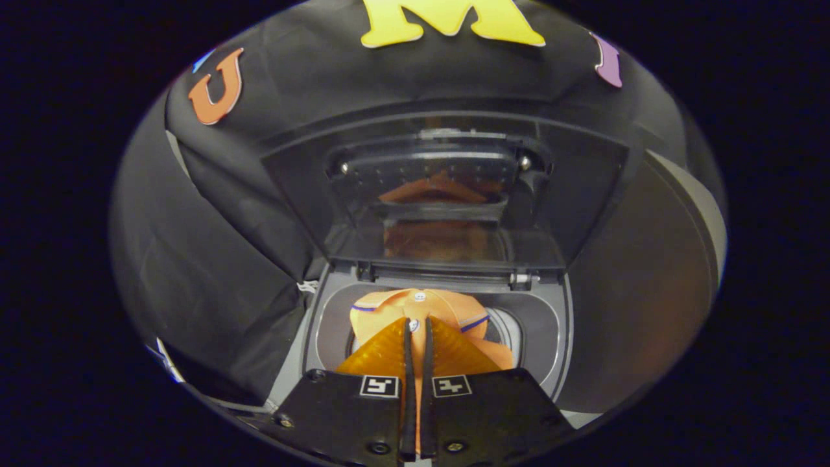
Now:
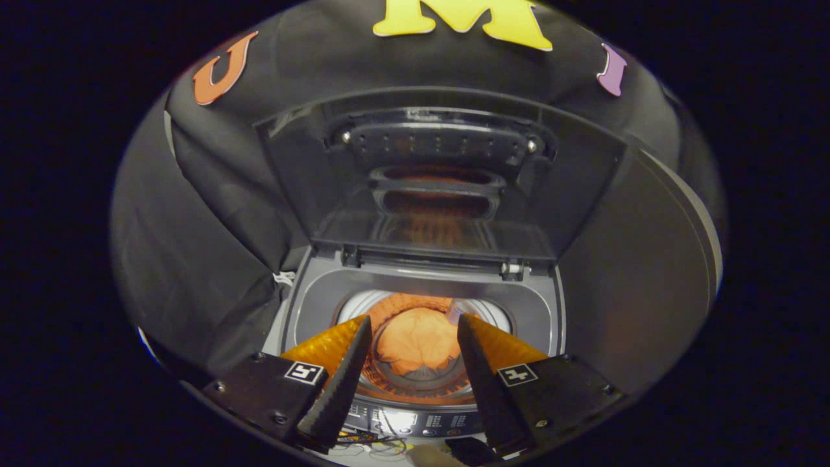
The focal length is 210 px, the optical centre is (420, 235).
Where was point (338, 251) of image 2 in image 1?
[354, 267]
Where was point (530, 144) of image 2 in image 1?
[524, 162]
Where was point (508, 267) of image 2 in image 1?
[516, 277]
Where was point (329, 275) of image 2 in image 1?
[346, 289]
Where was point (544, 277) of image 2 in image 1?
[554, 285]
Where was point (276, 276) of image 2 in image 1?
[300, 285]
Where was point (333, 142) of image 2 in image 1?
[335, 172]
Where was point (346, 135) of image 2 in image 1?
[344, 166]
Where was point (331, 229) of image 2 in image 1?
[345, 248]
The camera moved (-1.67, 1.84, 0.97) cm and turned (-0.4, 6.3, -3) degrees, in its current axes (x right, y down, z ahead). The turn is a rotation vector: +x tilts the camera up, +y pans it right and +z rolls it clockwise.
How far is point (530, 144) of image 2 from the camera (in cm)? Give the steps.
In image 1: (524, 162)
Lens distortion: too large to triangulate
Estimated depth: about 12.6 cm
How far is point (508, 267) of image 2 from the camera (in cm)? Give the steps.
In image 1: (516, 277)
Lens distortion: too large to triangulate
Estimated depth: about 22.9 cm
